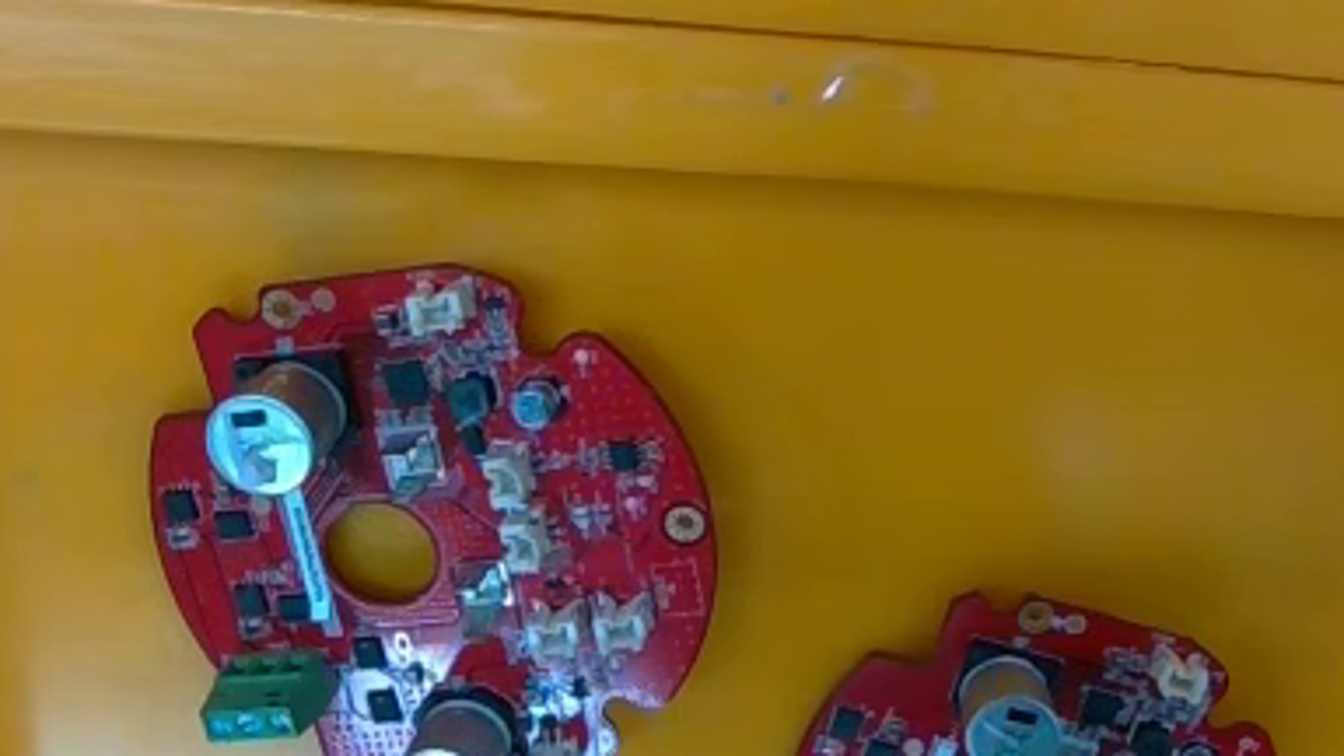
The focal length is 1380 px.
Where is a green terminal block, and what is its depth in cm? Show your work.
Location: (271, 694)
Edges: (211, 696), (334, 696)
Apparent size = 334 - 211 = 123 px
True size ~ 1.9 cm
Distance = focal length * true size / apparent size = 1380 * 1.9 / 123 = 21.3 cm
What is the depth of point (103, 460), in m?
0.221
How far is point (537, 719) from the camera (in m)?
0.231
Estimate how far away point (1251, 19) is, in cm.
14.9
